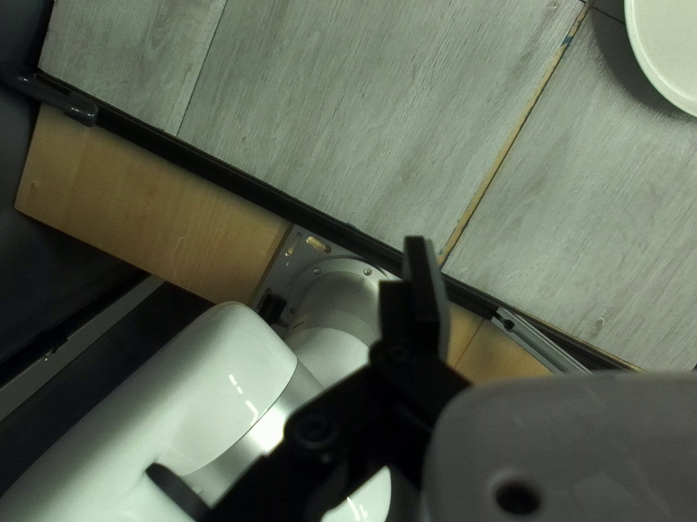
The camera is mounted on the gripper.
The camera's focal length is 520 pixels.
Find the depth of the spot at pixel column 203, row 287.
23.8 inches.
How far does the spot at pixel column 338, row 359 lie from the point of view of this shot?
15.5 inches.
How much is the distance from the spot at pixel column 511, row 285 to the spot at pixel column 617, row 134?
7.3 inches.
